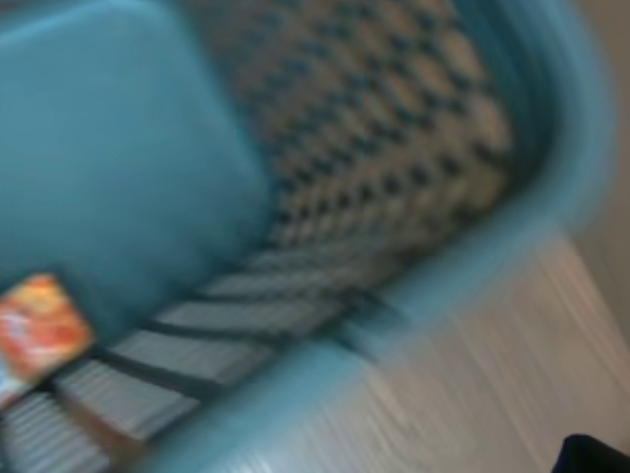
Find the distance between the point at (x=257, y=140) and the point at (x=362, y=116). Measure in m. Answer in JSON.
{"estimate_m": 0.117}

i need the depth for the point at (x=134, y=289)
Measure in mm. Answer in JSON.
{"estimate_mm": 434}

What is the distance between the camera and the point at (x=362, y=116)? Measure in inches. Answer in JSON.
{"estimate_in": 15.3}

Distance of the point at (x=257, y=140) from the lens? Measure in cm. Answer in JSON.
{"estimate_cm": 48.3}

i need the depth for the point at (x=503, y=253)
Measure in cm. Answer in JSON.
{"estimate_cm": 25.3}

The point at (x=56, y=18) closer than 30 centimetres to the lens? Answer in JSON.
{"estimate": false}

